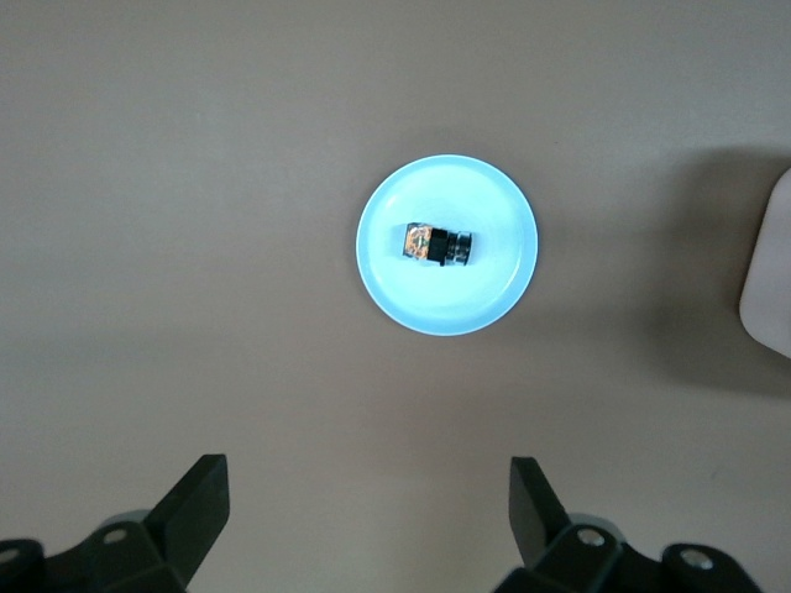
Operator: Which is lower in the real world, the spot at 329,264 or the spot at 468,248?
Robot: The spot at 329,264 is lower.
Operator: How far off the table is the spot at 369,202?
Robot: It's 0.7 in up.
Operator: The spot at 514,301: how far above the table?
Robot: Its height is 0.6 in.
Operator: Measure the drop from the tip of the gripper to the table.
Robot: The tips are 14.4 in up.
